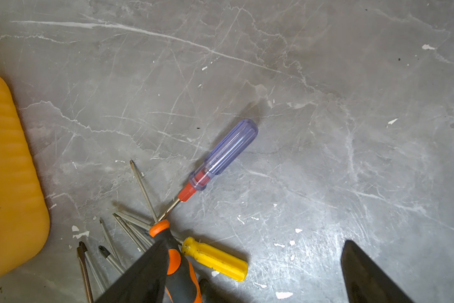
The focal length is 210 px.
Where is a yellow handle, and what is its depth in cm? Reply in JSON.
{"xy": [211, 257], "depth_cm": 20.6}
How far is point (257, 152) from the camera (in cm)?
21.6
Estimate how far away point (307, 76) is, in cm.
20.8
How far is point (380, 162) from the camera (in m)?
0.196
